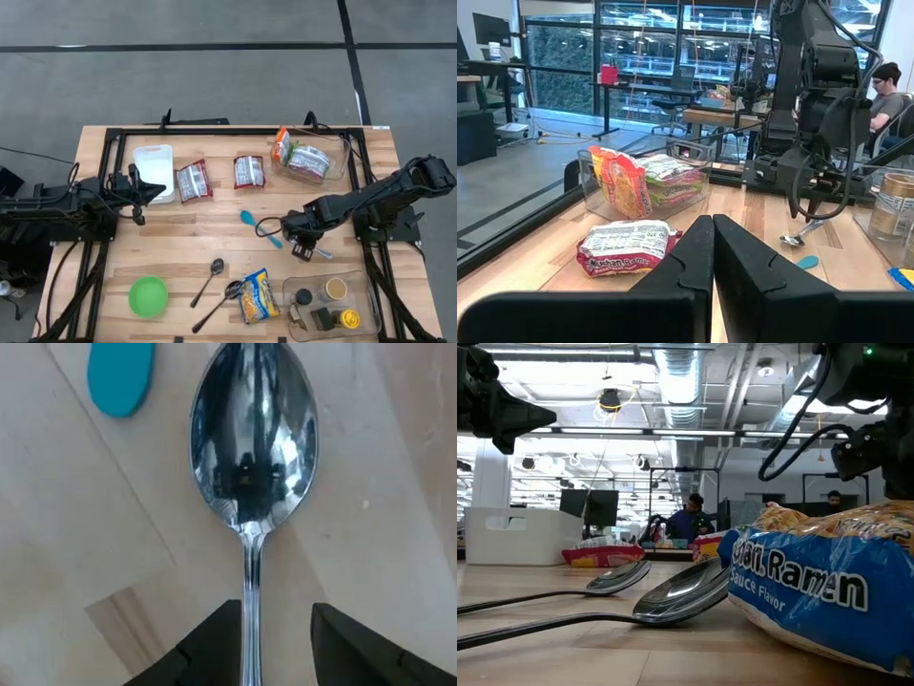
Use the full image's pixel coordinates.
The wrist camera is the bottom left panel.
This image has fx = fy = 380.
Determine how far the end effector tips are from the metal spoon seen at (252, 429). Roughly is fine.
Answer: 5 cm.
